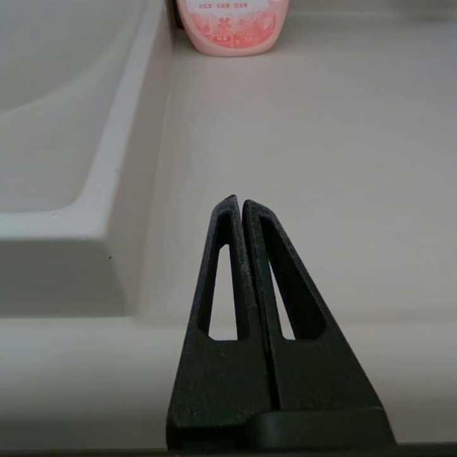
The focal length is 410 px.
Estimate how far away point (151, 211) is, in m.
0.257
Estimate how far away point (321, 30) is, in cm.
43.7
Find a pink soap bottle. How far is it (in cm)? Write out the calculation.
Location: (233, 27)
Edge pixels: (185, 28), (281, 28)
Size in pixels = 281 − 185 = 96 px
Physical size ≈ 9.3 cm
Depth = focal length × physical size ÷ size in pixels = 410 × 9.3 ÷ 96 = 39.7 cm
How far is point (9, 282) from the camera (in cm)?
18.2
